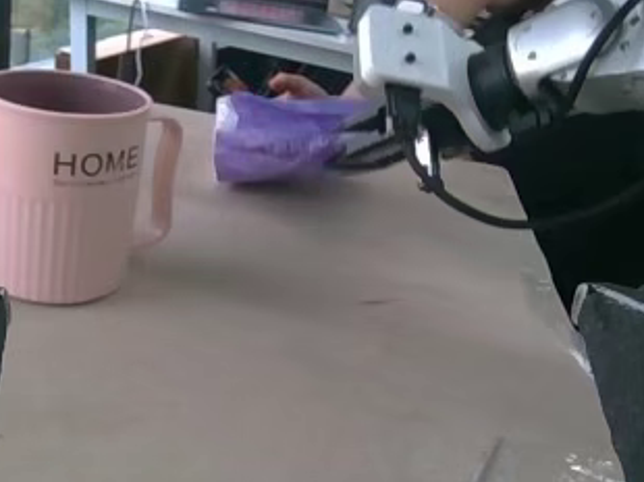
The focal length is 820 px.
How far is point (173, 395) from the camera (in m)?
0.346
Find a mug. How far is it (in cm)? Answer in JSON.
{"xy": [61, 136], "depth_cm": 35.1}
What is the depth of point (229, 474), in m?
0.307
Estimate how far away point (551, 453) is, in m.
0.347
